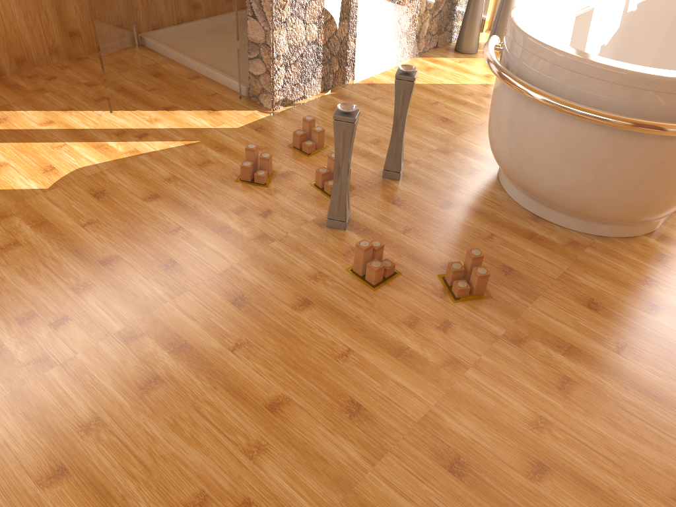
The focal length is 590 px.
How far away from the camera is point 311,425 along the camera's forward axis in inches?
60.5

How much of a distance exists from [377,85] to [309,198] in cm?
121

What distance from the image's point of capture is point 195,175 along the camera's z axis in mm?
2437

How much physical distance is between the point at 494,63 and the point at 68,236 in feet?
5.35

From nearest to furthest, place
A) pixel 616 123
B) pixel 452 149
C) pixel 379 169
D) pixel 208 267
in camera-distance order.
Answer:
pixel 616 123 → pixel 208 267 → pixel 379 169 → pixel 452 149

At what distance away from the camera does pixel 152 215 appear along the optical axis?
2205mm

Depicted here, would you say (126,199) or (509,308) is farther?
(126,199)

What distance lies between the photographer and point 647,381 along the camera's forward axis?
1724 mm

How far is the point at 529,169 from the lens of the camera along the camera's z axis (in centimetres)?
216

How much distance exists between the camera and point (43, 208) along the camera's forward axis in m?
2.20

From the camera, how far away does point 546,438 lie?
1.55 m

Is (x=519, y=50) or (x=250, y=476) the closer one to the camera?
(x=250, y=476)

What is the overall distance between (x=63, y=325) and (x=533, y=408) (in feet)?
4.54

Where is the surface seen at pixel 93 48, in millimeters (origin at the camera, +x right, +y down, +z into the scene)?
(-1406, -1179, 3366)

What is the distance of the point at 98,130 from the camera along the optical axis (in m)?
2.68

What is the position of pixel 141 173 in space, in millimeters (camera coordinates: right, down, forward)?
(-813, -329, 2424)

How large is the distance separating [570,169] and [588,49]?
111cm

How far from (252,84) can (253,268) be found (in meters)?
1.28

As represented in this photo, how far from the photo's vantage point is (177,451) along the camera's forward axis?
4.77 feet

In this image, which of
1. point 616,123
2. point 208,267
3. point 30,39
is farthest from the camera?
point 30,39

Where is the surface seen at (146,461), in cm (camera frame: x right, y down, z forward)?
(-47, 51, 143)

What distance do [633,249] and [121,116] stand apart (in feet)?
7.64

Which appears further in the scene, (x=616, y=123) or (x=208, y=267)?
(x=208, y=267)
